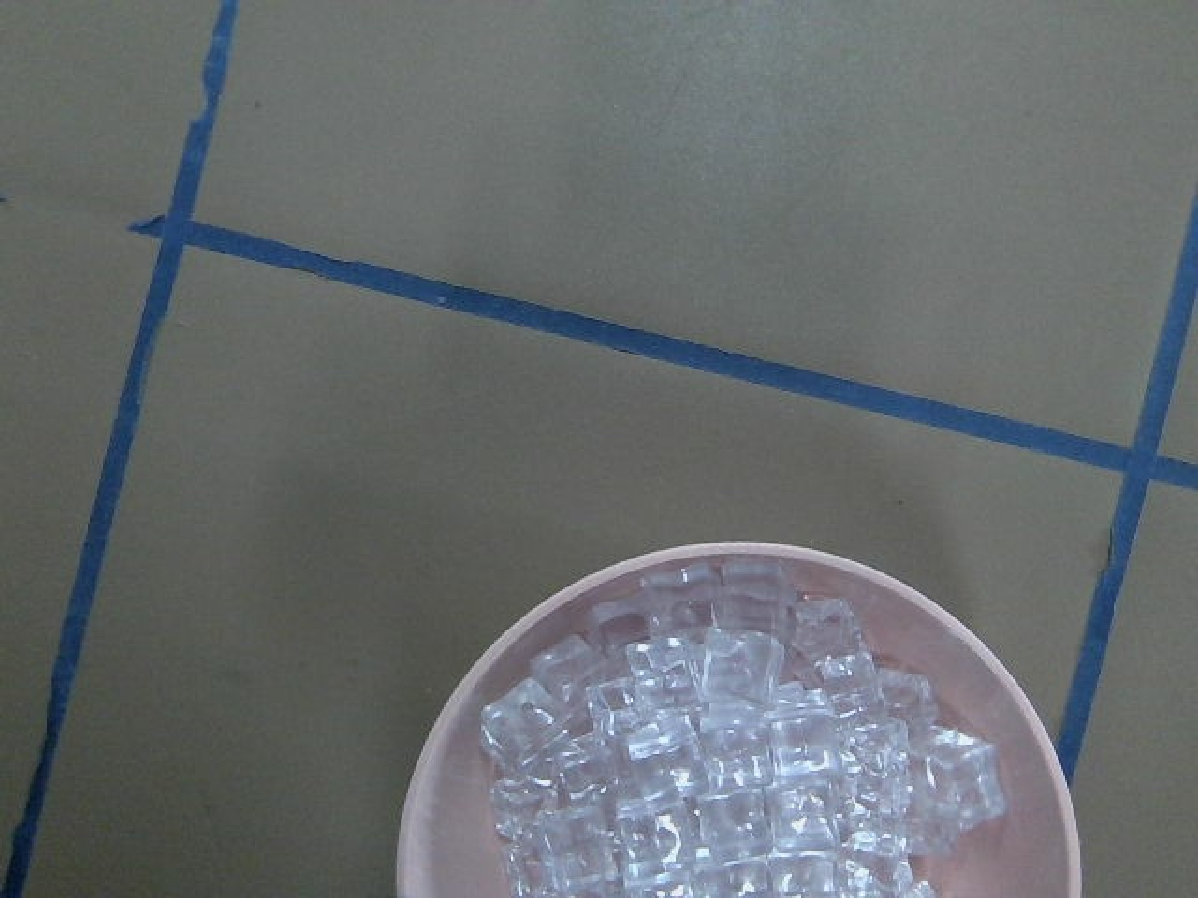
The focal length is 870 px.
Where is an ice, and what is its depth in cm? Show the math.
Position in the image: (734, 824)
Edge pixels: (700, 830), (765, 821)
Apparent size = sqrt((765 - 700)^2 + (830 - 821)^2) = 66 px
Real size ≈ 2.2 cm
Depth = focal length * real size / apparent size = 870 * 2.2 / 66 = 29.0 cm
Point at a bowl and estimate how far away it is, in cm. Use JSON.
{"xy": [1024, 855], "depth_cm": 27.5}
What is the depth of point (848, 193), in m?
0.351
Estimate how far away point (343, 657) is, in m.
0.357
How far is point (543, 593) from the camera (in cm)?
35.4
